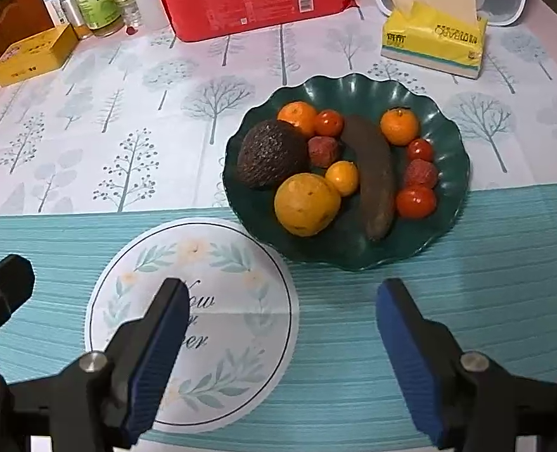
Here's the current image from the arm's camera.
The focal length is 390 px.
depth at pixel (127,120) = 481 mm
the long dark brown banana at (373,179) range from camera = 329 mm
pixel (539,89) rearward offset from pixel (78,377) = 327 mm
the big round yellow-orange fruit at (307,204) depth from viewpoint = 311 mm
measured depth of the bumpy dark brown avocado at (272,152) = 340 mm
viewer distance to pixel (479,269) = 307 mm
